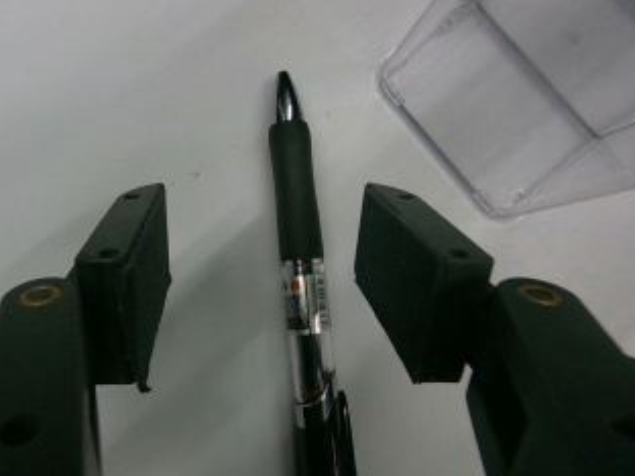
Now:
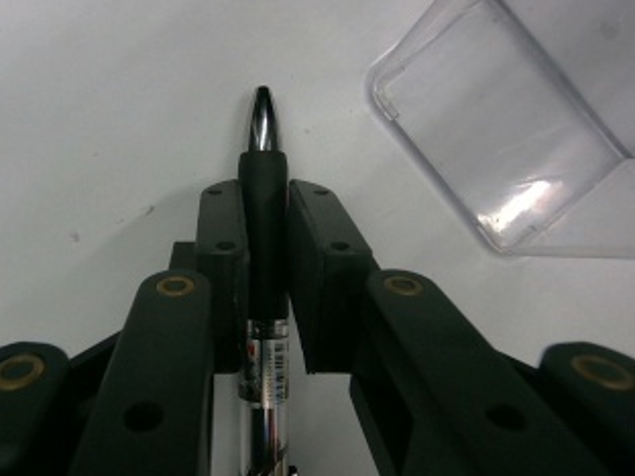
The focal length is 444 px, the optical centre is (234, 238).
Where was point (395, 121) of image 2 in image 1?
[402, 105]
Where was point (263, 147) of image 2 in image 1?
[289, 118]
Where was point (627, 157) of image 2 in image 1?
[595, 137]
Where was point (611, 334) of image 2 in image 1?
[593, 287]
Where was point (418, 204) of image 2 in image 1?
[423, 174]
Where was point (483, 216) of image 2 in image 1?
[479, 185]
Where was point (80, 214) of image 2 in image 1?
[136, 178]
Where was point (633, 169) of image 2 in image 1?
[600, 147]
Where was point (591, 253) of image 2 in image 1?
[571, 217]
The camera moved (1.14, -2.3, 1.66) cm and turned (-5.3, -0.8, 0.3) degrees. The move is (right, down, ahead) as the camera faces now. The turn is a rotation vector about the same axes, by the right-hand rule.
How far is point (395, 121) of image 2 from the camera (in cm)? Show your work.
Match in image 1: (402, 105)
Lens distortion: small
Corrected for the turn = (402, 105) rotated by (5.3, 0.8, -0.3) degrees = (414, 57)
Disparity in y = 57 - 121 = -64 px
Pixels from centre = 57 - 238 = -181 px
Depth = (focal length * move down - pixels from centre * move ahead) / disparity = (444 * (-2.3) - (-181) * 1.66) / (-64) = (-1021.2 - (-300.46)) / (-64) = -720.74 / (-64) = 11.3 cm
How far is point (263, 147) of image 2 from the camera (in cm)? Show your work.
Match in image 1: (289, 118)
Lens distortion: small
Corrected for the turn = (289, 118) rotated by (5.3, 0.8, -0.3) degrees = (296, 72)
Disparity in y = 72 - 147 = -75 px
Pixels from centre = 72 - 238 = -166 px
Depth = (focal length * move down - pixels from centre * move ahead) / disparity = (444 * (-2.3) - (-166) * 1.66) / (-75) = (-1021.2 - (-275.56)) / (-75) = -745.64 / (-75) = 9.9 cm
